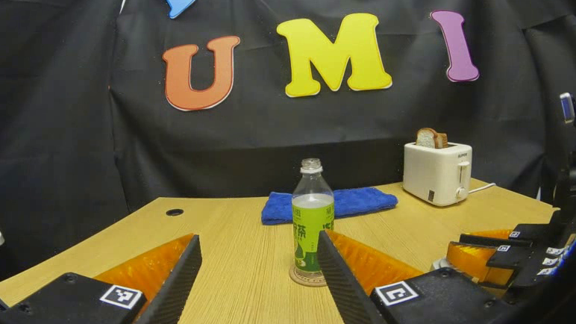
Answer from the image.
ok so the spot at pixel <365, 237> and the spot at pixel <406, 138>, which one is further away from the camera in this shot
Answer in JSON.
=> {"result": "spot at pixel <406, 138>"}
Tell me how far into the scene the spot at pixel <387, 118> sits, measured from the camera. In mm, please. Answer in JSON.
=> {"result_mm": 659}
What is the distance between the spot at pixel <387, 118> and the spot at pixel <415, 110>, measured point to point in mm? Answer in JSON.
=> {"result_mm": 106}
